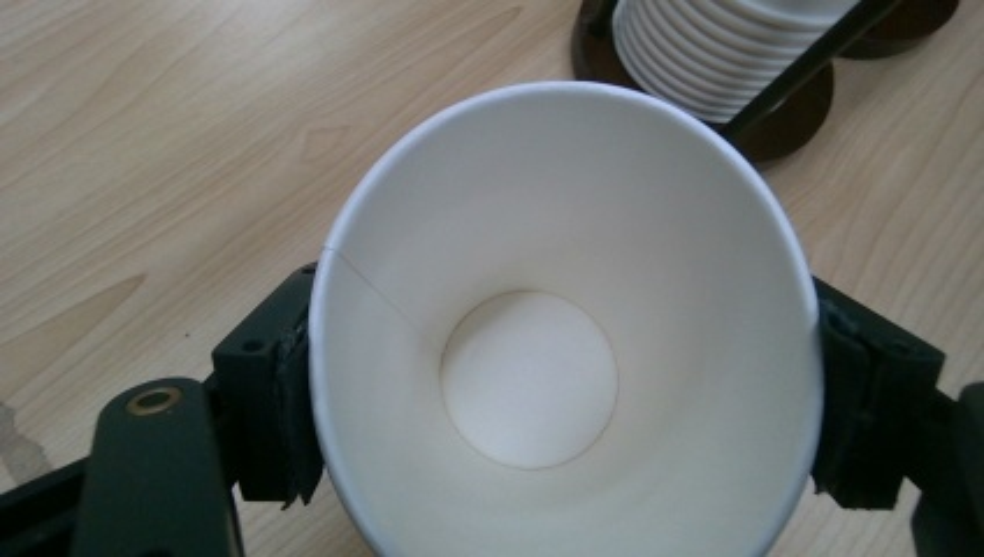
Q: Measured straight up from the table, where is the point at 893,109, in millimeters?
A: 0
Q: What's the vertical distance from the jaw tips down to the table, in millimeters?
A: 55
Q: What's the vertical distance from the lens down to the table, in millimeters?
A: 164
